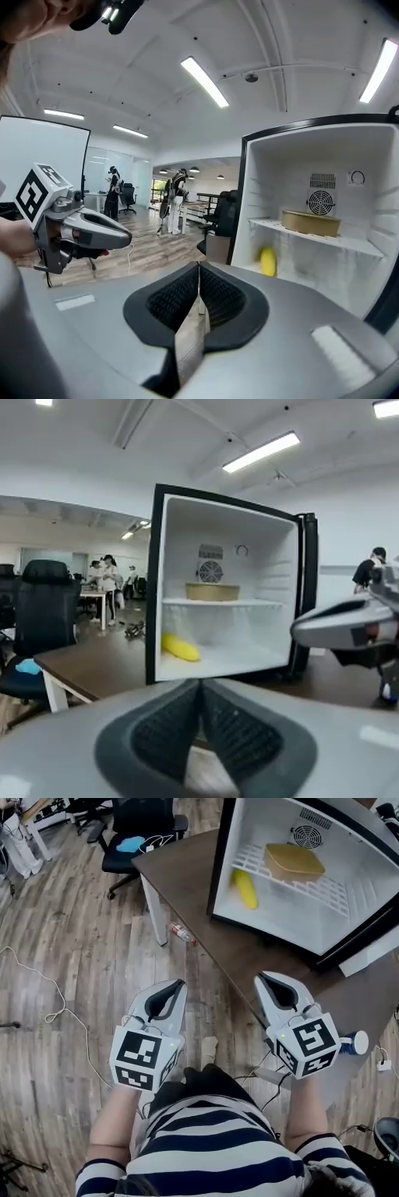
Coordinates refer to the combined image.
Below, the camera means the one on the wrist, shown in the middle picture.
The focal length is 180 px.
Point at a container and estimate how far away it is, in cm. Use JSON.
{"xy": [214, 593], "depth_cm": 47.0}
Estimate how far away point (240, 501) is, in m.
0.425
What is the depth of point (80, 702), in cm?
113.1
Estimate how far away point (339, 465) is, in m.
2.213
